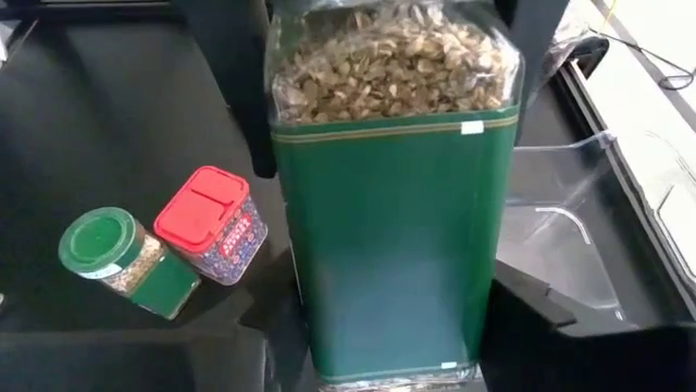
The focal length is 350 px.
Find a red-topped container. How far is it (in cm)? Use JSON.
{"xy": [209, 222], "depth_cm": 25.8}
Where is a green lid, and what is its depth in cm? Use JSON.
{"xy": [100, 245], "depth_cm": 22.1}
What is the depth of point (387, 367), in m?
0.091
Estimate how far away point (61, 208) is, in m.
0.368
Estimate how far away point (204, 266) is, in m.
0.274
